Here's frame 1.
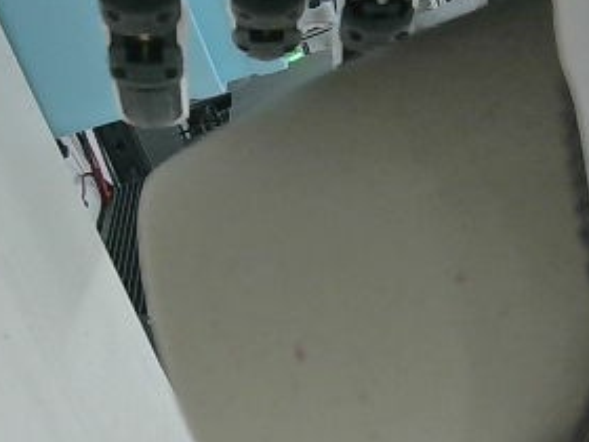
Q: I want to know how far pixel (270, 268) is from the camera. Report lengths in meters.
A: 0.108
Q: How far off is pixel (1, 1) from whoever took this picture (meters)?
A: 0.454
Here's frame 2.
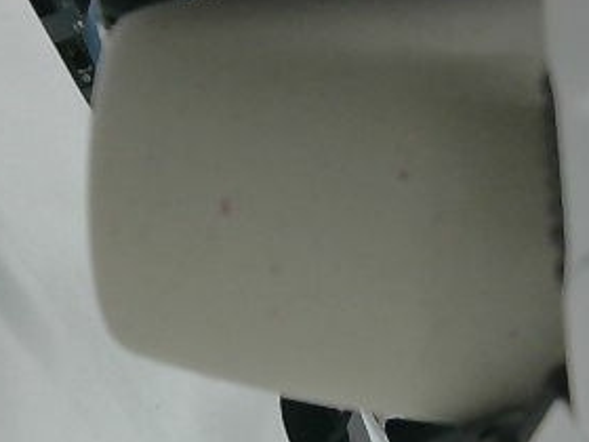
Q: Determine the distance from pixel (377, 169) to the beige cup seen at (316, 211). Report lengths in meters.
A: 0.008
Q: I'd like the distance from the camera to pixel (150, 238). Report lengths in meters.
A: 0.116
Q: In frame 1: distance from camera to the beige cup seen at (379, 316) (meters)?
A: 0.104
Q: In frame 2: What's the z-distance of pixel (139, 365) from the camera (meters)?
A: 0.422
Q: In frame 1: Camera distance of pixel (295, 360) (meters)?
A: 0.108
